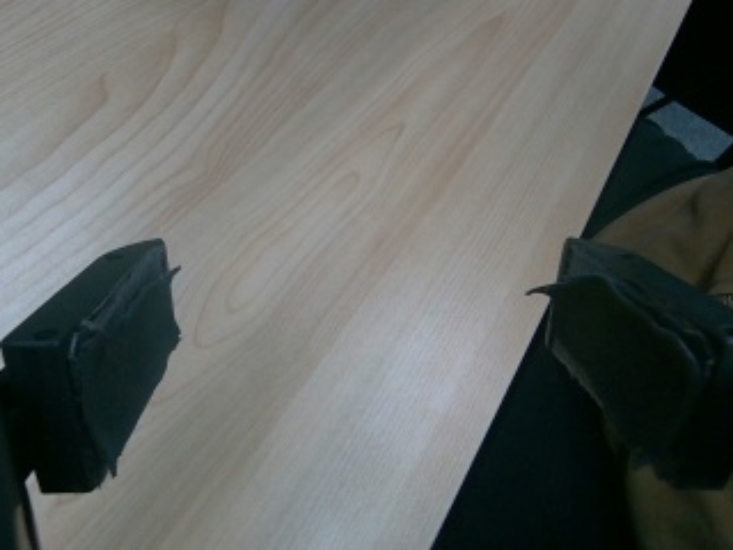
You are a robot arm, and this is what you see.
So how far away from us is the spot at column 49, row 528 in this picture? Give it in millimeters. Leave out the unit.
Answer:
168
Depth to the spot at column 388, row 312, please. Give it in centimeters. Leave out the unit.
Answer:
24.8
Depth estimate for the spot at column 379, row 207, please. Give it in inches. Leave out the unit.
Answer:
10.6
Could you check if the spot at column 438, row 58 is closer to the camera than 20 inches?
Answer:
Yes
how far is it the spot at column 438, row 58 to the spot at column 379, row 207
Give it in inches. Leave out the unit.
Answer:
5.0
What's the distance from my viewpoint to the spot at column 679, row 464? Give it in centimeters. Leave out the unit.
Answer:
7.4
